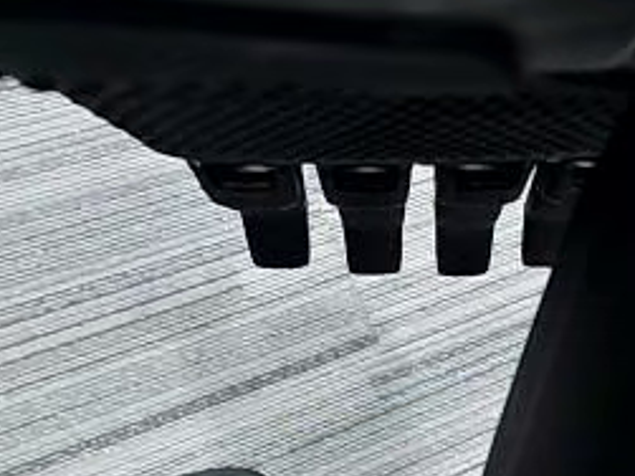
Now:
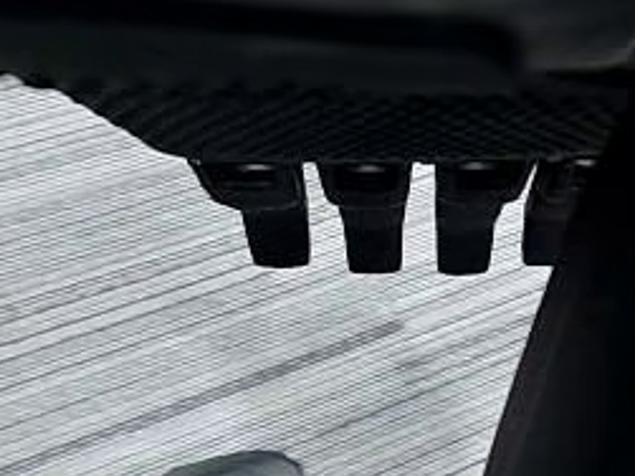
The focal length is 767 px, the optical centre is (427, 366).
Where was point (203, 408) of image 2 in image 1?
[174, 424]
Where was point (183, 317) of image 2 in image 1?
[154, 331]
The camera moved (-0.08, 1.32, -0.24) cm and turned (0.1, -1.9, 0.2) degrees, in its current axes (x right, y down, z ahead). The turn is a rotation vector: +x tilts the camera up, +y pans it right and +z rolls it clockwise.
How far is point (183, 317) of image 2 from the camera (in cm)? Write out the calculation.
Same point in image 1: (154, 331)
Lens distortion: small
Without the rotation = (154, 331) rotated by (-0.1, 1.9, -0.2) degrees = (182, 334)
Disparity in y = 334 − 317 = 17 px
Pixels from centre = 334 − 366 = -32 px
Depth = (focal length × move down − pixels from centre × move ahead) / disparity = (767 × 1.32 − (-32) × (-0.24)) / 17 = (1012.44 − 7.68) / 17 = 1004.76 / 17 = 59.1 cm
